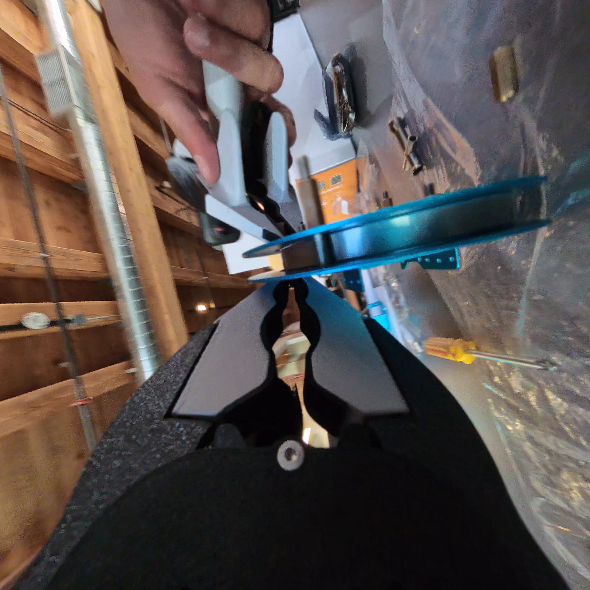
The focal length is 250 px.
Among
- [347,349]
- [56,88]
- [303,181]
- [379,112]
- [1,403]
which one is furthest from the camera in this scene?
[56,88]

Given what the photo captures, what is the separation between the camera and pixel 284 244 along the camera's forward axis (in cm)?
10.1

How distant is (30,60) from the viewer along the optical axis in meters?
2.684

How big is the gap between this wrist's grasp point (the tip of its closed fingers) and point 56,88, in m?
4.032

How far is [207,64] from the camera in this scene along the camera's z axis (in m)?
0.145

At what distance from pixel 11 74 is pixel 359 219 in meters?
4.637

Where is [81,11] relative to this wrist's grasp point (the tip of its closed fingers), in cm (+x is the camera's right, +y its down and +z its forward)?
(-262.4, -346.5, 288.6)

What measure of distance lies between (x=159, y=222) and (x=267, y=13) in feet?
16.777

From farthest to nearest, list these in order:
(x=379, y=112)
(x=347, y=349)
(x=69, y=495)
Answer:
(x=69, y=495)
(x=379, y=112)
(x=347, y=349)

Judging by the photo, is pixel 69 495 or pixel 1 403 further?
pixel 69 495

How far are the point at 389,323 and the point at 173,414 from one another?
42.9 centimetres

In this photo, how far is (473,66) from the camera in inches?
4.09

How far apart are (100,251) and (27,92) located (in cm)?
183.6

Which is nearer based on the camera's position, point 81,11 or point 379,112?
point 379,112

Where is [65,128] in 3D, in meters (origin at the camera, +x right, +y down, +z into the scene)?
(-2.594, -1.883, 2.796)

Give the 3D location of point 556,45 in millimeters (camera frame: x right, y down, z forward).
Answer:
(77, -73, 73)

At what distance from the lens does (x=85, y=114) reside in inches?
103.32

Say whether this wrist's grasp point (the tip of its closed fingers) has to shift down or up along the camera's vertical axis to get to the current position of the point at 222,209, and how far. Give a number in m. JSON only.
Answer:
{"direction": "up", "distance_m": 0.038}

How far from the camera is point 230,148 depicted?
0.442 ft

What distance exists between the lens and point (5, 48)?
2.524 metres

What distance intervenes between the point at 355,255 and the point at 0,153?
3.798 meters

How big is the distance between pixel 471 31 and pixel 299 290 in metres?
0.127

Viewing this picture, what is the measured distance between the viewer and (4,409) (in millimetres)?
1698

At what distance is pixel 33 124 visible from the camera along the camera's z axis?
2.739 m

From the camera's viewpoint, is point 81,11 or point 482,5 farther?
point 81,11

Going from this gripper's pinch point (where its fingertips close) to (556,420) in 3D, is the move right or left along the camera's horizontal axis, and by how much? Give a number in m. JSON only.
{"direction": "right", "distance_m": 0.127}

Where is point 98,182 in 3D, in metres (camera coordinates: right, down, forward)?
(-2.076, -1.186, 2.614)
